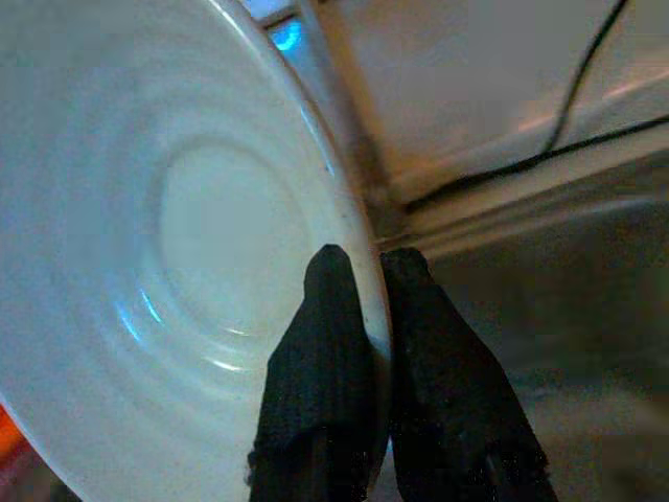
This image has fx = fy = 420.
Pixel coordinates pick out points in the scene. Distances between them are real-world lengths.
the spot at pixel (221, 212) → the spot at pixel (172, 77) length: 0.043m.
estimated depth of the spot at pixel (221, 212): 0.136m.
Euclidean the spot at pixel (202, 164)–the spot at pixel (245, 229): 0.025m.
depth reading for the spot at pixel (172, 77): 0.113m.
